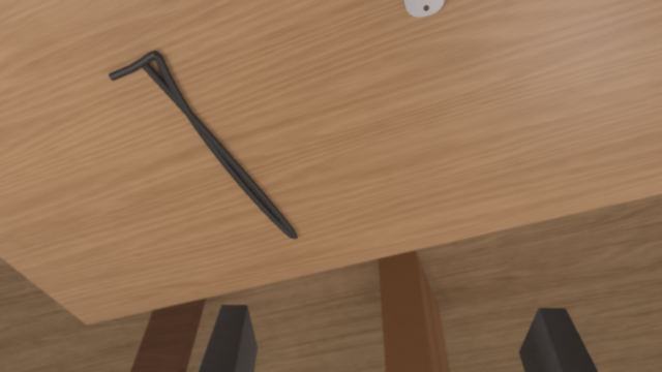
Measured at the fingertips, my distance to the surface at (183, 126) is 12 inches.
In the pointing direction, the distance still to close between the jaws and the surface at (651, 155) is 10 inches.
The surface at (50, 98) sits 14 inches from the gripper's fingertips.
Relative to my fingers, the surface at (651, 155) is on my right.
